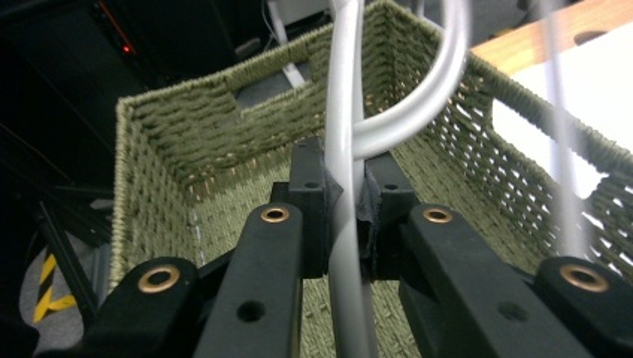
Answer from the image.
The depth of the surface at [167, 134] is 307 millimetres.
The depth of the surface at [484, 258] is 65 millimetres.
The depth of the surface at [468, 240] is 70 millimetres.
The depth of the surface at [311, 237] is 86 millimetres.
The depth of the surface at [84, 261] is 1121 millimetres.
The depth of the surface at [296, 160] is 100 millimetres.
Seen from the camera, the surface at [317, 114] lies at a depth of 350 millimetres.
